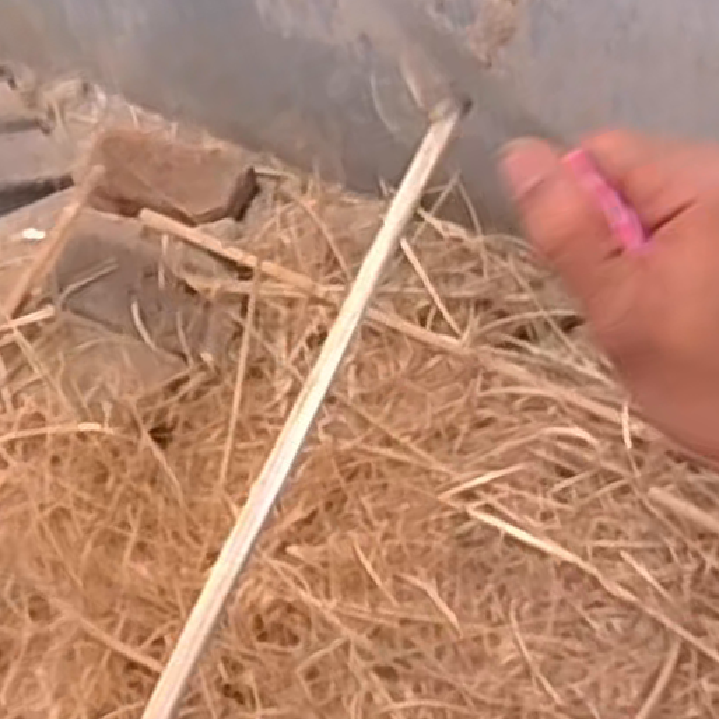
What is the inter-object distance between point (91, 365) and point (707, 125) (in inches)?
22.55

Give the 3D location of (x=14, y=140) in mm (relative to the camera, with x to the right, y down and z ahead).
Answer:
(-385, -244, 1245)

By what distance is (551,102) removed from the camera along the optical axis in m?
1.010

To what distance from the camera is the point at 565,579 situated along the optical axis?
92.5 centimetres

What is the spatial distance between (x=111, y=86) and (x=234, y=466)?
21.52 inches

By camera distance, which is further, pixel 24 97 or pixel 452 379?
pixel 24 97

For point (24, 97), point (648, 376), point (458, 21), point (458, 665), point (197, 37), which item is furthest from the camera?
point (24, 97)

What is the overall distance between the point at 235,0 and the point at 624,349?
873mm

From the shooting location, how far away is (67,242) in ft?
3.510

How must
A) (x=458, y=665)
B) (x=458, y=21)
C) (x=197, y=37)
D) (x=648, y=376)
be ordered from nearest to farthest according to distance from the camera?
(x=648, y=376) < (x=458, y=665) < (x=458, y=21) < (x=197, y=37)

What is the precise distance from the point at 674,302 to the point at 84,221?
2.800 feet

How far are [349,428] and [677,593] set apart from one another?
0.313 m

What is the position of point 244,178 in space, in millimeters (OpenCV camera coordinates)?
(-124, -195, 1203)

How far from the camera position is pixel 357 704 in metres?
0.857

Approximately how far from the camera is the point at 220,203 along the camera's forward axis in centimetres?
119.3

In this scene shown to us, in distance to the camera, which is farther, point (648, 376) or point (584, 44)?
point (584, 44)

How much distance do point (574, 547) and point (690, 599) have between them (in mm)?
101

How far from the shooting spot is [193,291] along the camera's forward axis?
107.0 cm

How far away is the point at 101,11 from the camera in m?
1.222

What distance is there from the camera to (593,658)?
2.962 ft

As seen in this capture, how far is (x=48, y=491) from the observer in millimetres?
949

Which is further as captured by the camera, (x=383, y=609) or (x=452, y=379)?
(x=452, y=379)

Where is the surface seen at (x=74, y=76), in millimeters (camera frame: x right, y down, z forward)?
(-339, -338, 1328)
